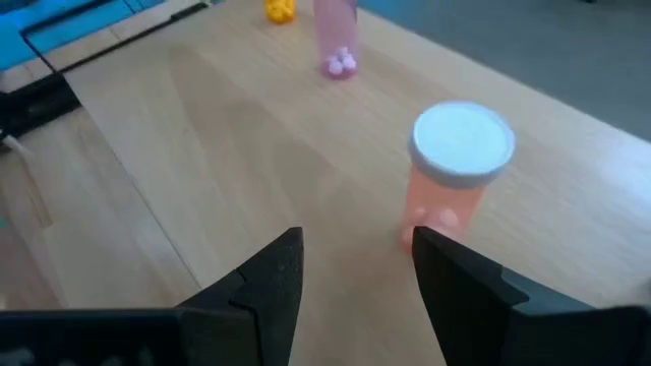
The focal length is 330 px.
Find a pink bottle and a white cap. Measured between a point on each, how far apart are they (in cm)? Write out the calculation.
Pink bottle: at (336, 41), depth: about 18.6 cm
White cap: at (462, 141), depth: about 8.1 cm
Offset in the image plane: about 7.7 cm
Depth offset = 18.6 - 8.1 = 10.5 cm
Total distance = sqrt(offset in the image plane^2 + depth offset^2) = sqrt(7.7^2 + 10.5^2) = 13.0 cm
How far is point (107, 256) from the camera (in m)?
0.306
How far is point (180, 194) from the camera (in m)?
0.158
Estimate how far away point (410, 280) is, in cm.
12.5
